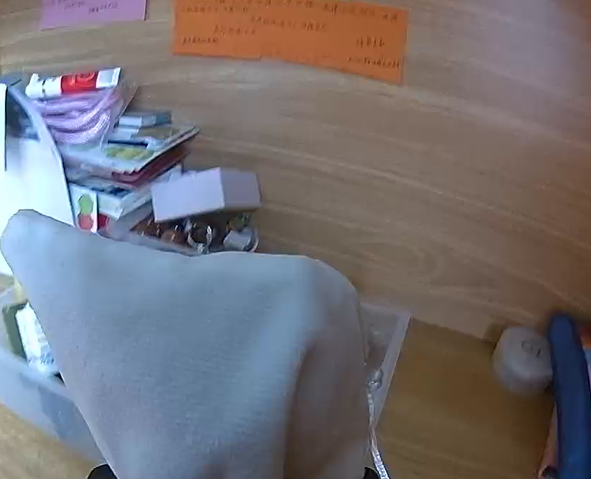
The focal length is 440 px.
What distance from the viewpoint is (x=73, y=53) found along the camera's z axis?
0.412 meters

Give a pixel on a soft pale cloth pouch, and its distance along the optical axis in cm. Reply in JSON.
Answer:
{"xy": [194, 390], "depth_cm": 6.7}

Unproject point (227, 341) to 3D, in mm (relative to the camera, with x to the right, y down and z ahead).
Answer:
(-11, 17, 70)

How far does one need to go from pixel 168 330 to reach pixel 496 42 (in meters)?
0.339

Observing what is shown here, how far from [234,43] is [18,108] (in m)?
0.191

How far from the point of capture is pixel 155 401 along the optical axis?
2.61 inches

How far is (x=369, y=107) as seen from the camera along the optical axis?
1.169 ft

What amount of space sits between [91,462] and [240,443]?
0.229 m

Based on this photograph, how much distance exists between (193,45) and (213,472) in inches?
15.39

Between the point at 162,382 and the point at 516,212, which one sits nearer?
the point at 162,382

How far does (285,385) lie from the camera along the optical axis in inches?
2.62

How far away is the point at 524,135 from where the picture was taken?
319 millimetres

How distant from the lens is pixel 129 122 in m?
0.370

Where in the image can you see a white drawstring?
[380, 462]

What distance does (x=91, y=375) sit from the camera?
0.067 m

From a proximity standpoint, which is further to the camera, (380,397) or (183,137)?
(183,137)

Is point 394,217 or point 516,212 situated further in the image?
point 394,217

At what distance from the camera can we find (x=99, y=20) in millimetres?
388

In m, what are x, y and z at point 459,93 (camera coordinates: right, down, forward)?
(0.133, -0.121, 0.326)
